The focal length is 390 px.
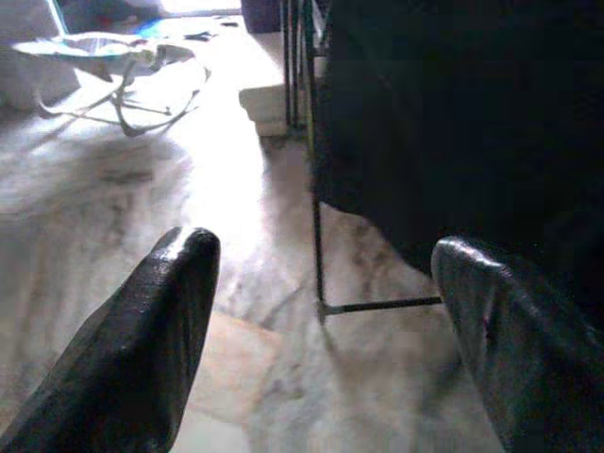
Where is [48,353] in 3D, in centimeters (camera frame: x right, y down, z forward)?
(-51.1, 25.4, 76.5)

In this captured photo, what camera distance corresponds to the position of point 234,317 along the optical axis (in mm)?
806

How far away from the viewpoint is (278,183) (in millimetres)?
1110

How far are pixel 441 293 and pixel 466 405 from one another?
0.70m

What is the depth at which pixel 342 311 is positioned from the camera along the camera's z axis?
2.590 ft

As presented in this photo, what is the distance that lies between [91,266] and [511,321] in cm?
100.1

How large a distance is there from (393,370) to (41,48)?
1.31 m

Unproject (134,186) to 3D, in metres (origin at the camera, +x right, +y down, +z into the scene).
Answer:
(-0.495, -0.118, 1.122)

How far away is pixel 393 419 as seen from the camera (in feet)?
2.15

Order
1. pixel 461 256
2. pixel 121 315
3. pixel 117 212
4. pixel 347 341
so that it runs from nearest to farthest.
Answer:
pixel 121 315 → pixel 461 256 → pixel 347 341 → pixel 117 212

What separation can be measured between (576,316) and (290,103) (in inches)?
46.30

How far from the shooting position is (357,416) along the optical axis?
26.03 inches

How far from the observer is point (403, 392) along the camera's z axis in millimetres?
693

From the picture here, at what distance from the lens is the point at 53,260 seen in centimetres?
92.5

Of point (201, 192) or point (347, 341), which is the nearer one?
point (347, 341)

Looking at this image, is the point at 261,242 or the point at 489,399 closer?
the point at 489,399

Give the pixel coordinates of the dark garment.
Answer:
(453, 113)

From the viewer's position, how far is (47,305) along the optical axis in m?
0.84
